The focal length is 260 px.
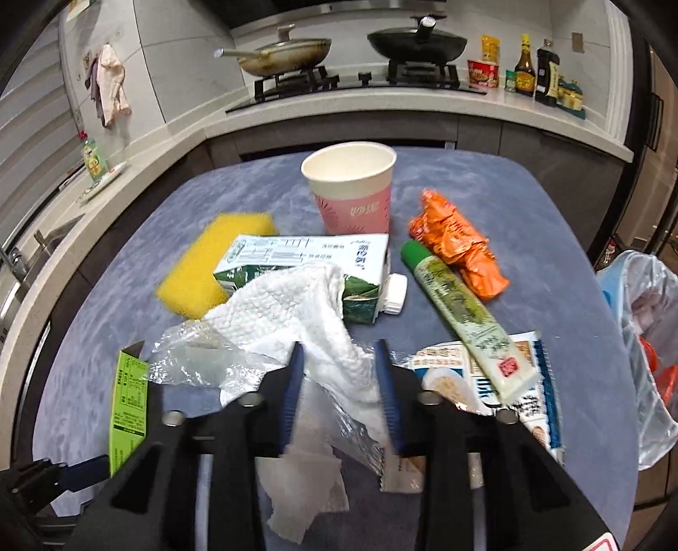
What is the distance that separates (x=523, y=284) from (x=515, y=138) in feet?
1.83

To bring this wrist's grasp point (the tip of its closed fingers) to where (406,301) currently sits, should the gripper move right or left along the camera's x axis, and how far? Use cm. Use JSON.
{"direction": "right", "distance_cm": 4.7}

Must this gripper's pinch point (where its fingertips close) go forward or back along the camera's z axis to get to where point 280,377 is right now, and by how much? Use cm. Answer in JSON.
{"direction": "back", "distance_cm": 3.8}

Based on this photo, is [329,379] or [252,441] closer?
[252,441]

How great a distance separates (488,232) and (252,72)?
2.777 feet

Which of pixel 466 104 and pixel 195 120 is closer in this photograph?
pixel 466 104

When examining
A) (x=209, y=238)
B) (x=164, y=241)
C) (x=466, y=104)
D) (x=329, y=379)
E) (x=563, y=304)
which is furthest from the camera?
(x=466, y=104)

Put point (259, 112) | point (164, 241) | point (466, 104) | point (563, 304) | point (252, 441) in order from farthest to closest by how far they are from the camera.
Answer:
1. point (259, 112)
2. point (466, 104)
3. point (164, 241)
4. point (563, 304)
5. point (252, 441)

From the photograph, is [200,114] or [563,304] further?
[200,114]

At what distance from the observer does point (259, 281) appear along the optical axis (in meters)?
0.15

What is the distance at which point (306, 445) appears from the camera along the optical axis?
117mm

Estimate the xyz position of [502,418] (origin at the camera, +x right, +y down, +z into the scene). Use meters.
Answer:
(0.050, 0.041, 0.063)

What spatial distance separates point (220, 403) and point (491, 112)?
713 mm

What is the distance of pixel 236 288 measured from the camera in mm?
178

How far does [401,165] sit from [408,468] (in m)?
0.35

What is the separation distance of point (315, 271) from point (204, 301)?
106 millimetres

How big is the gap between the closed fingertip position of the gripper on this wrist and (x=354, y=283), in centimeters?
4.4

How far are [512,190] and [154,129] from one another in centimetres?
93.7

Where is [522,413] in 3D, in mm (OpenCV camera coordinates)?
(105, 74, 112)

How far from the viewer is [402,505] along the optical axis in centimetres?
10.2

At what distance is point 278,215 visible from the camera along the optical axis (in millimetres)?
295

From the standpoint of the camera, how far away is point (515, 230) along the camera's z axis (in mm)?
224

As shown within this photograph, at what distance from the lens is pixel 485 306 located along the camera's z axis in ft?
0.57

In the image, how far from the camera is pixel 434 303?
0.18 meters

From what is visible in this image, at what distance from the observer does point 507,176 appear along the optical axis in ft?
0.98

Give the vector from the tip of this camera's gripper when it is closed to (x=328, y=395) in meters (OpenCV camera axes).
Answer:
(-0.008, 0.023, 0.004)

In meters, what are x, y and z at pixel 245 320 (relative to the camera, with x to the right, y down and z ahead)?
(-0.055, 0.020, 0.145)
